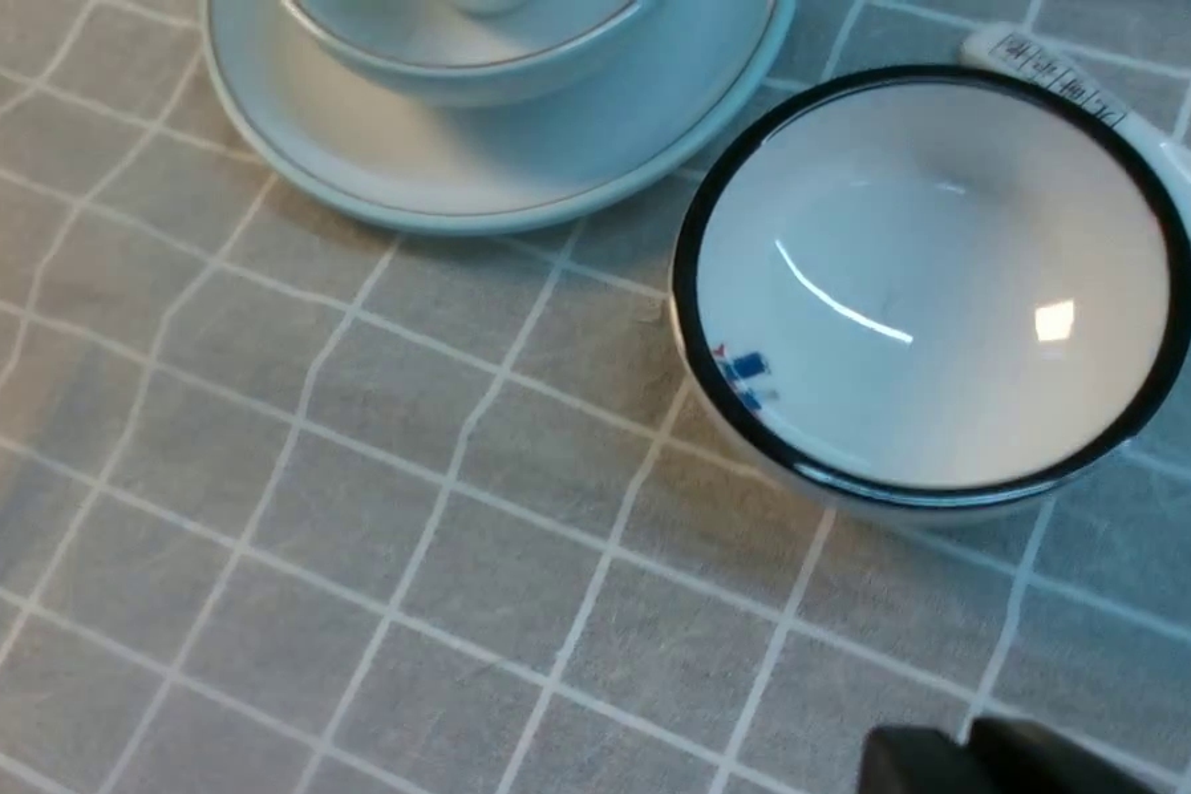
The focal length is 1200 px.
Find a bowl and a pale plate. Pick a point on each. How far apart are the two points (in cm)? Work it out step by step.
Bowl: pixel (934, 300), depth ≈ 30.4 cm
Pale plate: pixel (420, 167), depth ≈ 35.6 cm
Offset in the image plane ≈ 14.2 cm
Depth offset = 35.6 − 30.4 = 5.2 cm
Distance = √(offset in the image plane² + depth offset²) = √(14.2² + 5.2²) = 15.1 cm
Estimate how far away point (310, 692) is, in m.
0.322
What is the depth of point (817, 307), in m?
0.306
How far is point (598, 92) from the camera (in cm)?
35.2
